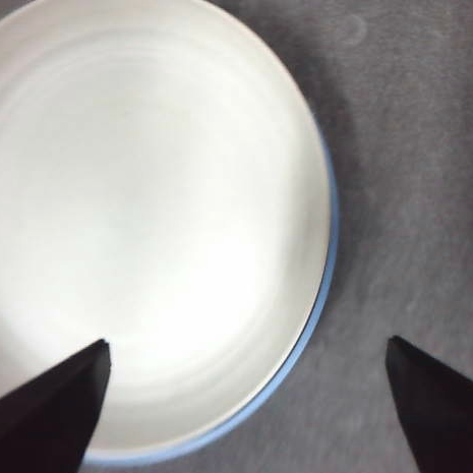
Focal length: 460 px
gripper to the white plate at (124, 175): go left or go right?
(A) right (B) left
(B)
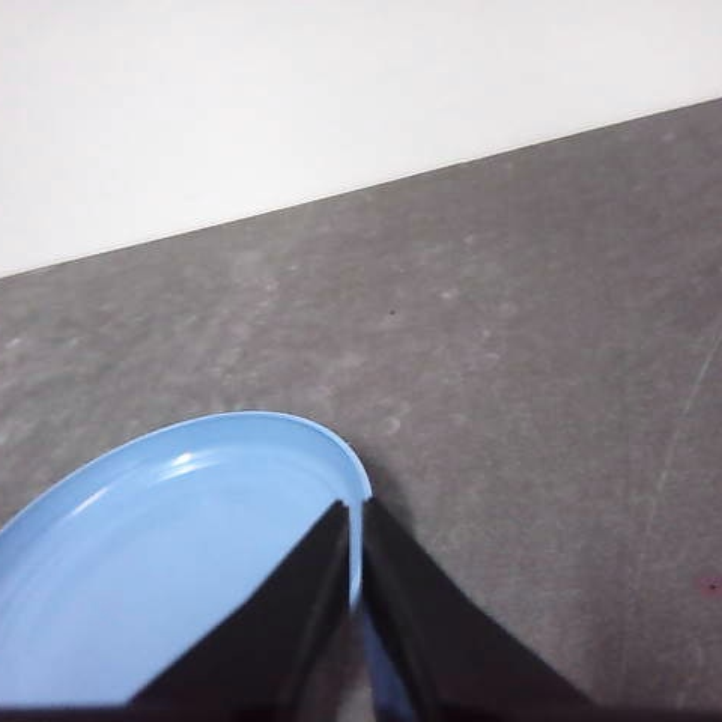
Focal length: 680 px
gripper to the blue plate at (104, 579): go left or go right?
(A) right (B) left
(B)
